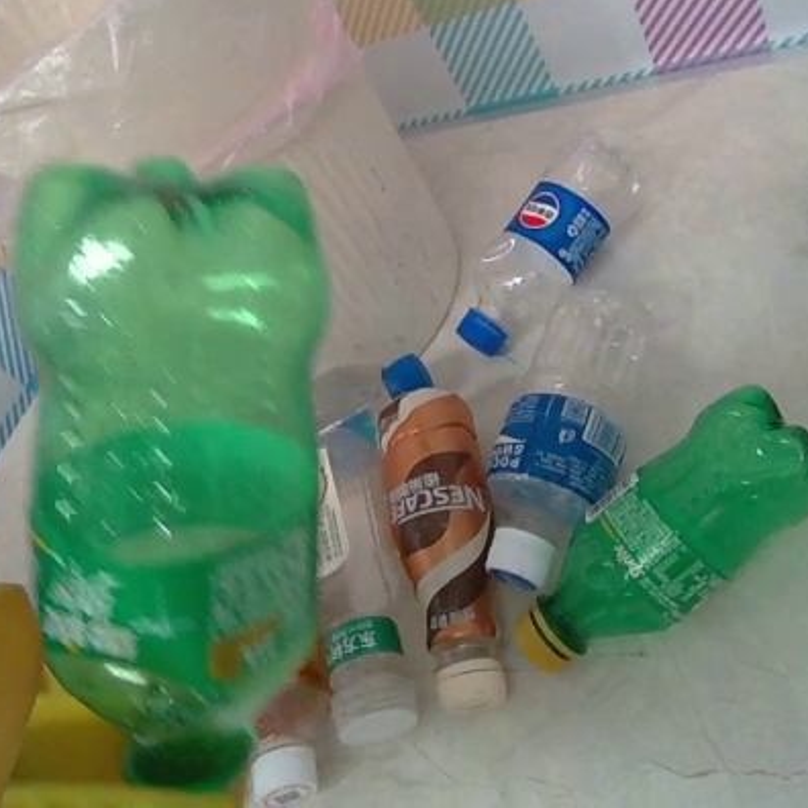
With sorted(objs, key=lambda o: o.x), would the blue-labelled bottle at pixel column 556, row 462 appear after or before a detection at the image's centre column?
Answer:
after
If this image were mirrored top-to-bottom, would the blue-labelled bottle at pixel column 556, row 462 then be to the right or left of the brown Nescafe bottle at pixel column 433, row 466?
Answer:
right
